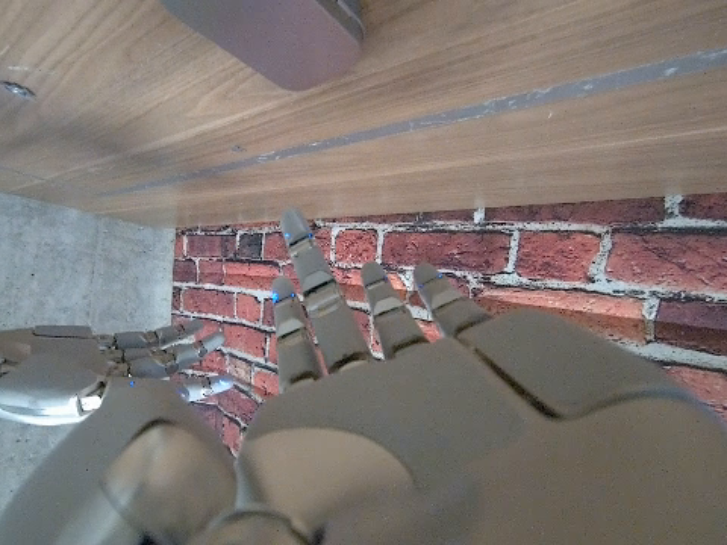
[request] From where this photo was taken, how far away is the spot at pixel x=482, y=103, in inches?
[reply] 10.6 in.
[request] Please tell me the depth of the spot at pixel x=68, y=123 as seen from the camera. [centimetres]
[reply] 30.4 cm.
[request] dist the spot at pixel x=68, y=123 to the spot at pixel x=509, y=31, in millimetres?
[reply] 392 mm.
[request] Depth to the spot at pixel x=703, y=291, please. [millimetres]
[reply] 432 mm.
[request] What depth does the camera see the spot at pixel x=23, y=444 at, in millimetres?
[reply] 623 mm.
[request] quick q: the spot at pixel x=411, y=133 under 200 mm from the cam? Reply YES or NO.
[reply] NO.
